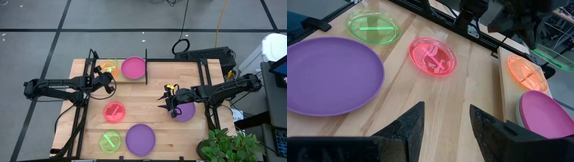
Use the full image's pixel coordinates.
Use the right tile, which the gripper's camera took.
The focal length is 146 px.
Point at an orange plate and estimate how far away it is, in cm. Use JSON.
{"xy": [527, 73], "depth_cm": 48.7}
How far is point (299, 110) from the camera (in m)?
0.234
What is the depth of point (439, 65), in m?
0.434
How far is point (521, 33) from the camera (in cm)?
34.6
